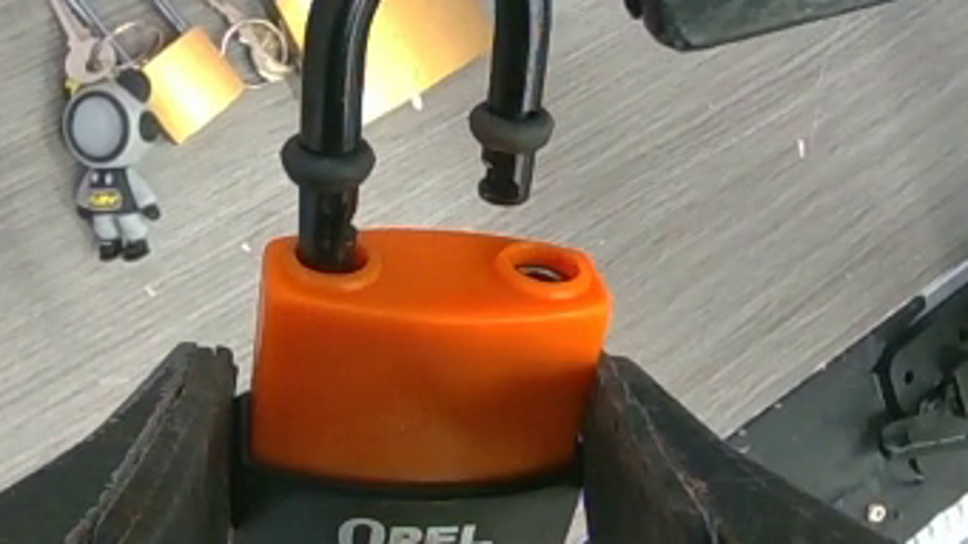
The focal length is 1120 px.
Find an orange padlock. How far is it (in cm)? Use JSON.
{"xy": [425, 360], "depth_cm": 12.5}
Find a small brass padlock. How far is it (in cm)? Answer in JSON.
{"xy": [431, 27], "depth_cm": 38.4}
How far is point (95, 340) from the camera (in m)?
0.36
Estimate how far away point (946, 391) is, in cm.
52.5
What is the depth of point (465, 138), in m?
0.41
